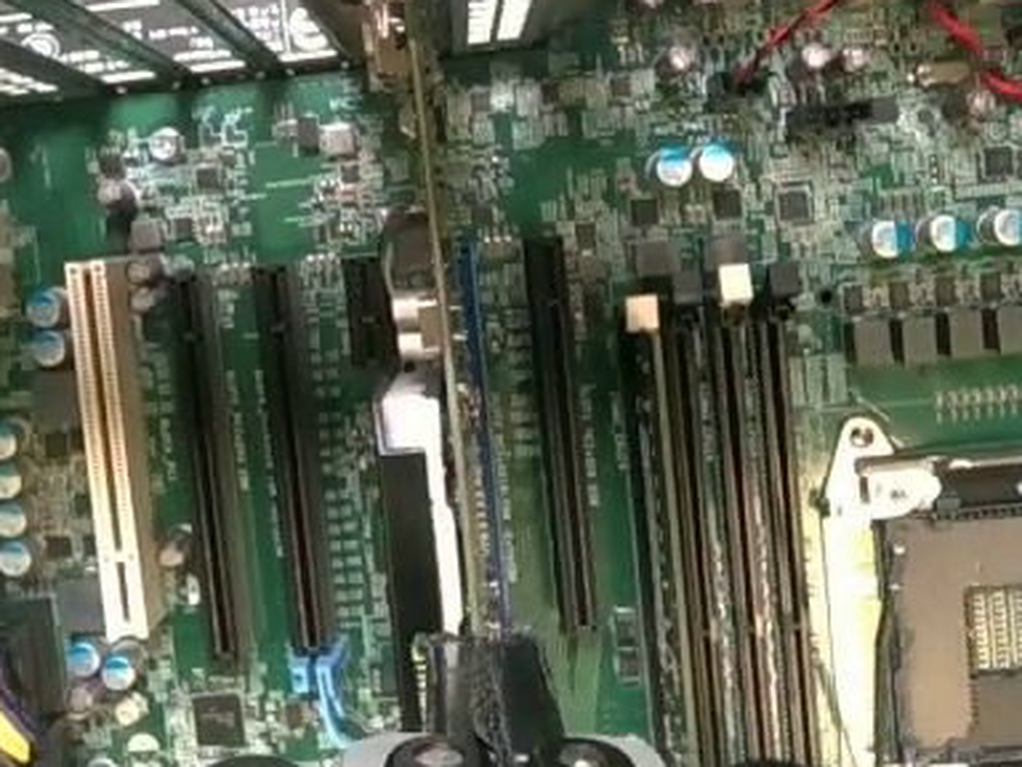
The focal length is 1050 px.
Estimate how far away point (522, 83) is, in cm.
24.0
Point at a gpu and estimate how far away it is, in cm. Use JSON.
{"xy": [445, 323], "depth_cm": 17.0}
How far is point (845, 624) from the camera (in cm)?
23.8
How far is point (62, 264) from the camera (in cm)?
24.8
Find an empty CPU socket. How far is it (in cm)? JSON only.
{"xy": [1004, 624], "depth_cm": 23.6}
